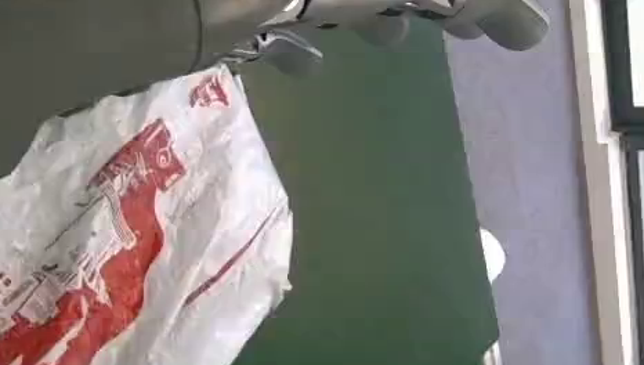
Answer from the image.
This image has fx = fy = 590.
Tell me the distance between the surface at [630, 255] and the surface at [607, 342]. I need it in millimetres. Estimated: 422mm.
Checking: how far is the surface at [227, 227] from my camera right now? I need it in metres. The camera is 0.321m from the surface at [227, 227].
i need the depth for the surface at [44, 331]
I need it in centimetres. About 24.9cm.
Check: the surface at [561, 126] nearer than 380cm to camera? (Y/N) Y
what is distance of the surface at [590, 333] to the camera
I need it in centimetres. Roughly 253.3cm from the viewpoint.
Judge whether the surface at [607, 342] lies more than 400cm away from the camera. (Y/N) N
